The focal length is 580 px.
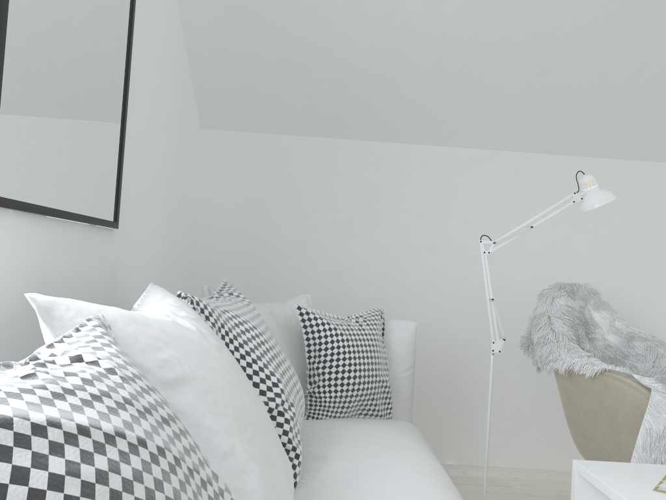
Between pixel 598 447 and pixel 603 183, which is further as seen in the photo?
pixel 603 183

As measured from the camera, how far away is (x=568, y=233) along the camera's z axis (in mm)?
2997

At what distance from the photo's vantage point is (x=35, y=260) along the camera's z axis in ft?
4.27

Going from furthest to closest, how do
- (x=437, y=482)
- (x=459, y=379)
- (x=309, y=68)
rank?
(x=459, y=379) → (x=309, y=68) → (x=437, y=482)

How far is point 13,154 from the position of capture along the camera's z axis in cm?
116

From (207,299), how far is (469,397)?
6.27ft

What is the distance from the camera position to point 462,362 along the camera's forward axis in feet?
9.72

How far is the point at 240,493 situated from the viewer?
2.89 ft

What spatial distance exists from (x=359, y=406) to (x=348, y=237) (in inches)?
44.4

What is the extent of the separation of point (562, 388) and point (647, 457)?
446mm

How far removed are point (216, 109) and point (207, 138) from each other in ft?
0.60

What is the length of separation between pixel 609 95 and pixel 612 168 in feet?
1.61

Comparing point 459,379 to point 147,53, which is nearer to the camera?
point 147,53

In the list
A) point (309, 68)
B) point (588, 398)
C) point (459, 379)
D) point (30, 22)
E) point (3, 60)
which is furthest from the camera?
point (459, 379)

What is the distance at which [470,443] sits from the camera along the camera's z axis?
295cm

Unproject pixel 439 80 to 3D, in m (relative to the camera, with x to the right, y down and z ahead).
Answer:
(0.49, -0.77, 2.63)

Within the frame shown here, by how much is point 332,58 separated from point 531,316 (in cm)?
141

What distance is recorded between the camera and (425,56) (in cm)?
253

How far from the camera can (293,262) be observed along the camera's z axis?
2949 mm

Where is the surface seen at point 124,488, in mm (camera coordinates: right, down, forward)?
(-182, 208, 502)

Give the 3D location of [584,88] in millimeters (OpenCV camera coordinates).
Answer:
(1150, -739, 2638)

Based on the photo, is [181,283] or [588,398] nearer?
[588,398]

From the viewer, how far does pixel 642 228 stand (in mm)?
3011
